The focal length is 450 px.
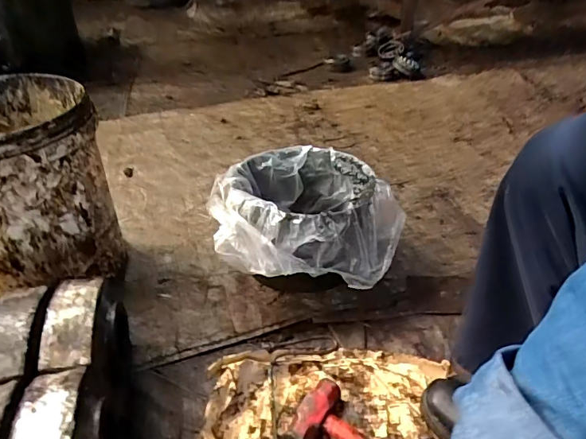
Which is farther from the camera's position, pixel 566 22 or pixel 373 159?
pixel 566 22

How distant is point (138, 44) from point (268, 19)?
0.72 meters

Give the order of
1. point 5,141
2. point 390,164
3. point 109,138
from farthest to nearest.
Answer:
point 109,138, point 390,164, point 5,141

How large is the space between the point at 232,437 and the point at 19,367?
29.1 centimetres

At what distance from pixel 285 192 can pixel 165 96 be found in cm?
74.2

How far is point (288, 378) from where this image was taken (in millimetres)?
706

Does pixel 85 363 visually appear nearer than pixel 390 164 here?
Yes

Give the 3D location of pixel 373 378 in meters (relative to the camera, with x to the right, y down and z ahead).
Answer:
(0.127, 0.248, 0.699)

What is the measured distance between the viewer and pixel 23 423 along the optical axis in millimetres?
486

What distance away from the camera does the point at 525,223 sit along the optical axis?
0.41m

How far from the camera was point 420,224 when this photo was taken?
97.5cm

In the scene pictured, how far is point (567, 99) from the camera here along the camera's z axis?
4.313ft

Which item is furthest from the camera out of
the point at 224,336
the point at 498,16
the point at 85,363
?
the point at 498,16

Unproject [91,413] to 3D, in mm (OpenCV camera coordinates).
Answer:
(-229, 221, 516)

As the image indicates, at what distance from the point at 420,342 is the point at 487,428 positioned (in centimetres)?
51.3

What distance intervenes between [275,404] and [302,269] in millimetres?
217

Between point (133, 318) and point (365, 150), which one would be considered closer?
point (133, 318)

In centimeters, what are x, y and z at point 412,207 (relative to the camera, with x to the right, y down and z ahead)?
(27.1, -2.6, 100.8)

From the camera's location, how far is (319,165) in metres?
0.92

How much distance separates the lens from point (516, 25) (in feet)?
5.06

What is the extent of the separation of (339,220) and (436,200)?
14.83 inches

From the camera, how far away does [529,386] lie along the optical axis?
0.27m

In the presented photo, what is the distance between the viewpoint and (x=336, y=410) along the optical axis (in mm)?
665
